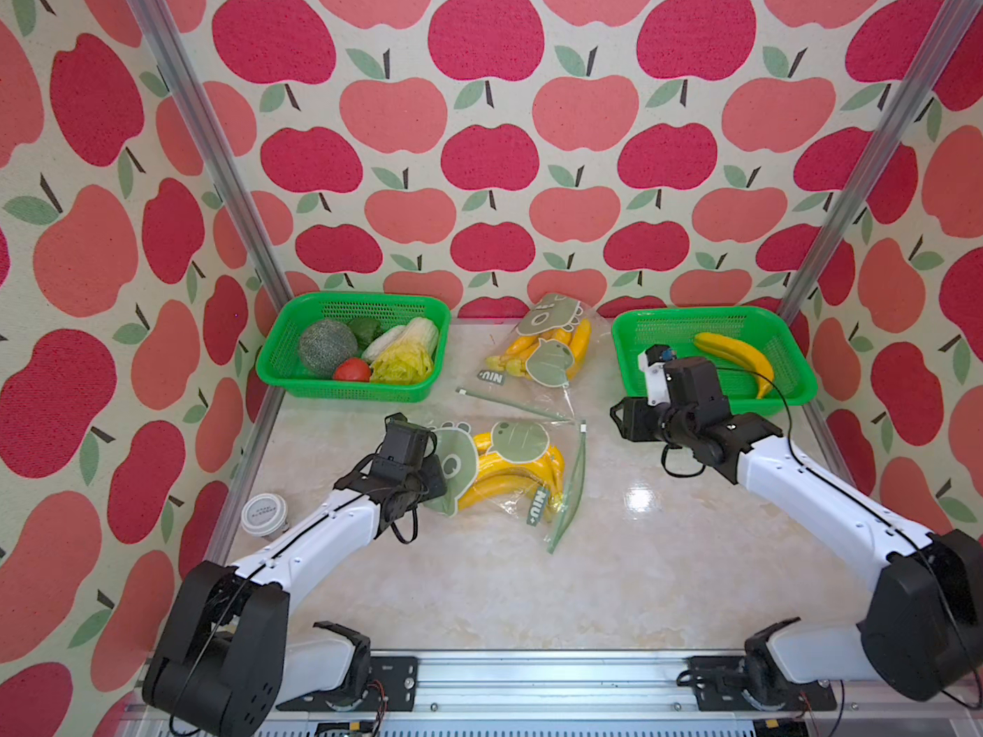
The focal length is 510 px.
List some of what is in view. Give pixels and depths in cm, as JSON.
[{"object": "zip-top bag with dinosaur print", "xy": [509, 466], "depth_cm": 88.5}, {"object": "green broccoli head", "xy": [325, 344], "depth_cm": 104.8}, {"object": "green pepper", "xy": [365, 330], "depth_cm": 115.0}, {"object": "aluminium frame post", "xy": [226, 160], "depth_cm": 94.2}, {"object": "red tomato", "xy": [353, 369], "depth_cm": 105.8}, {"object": "yellow-green cabbage", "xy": [402, 354], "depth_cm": 102.9}]
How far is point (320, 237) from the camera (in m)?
1.090
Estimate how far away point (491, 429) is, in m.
0.924
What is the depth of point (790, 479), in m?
0.538
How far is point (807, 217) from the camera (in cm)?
105.9
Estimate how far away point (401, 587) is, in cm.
84.8
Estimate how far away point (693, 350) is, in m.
1.153
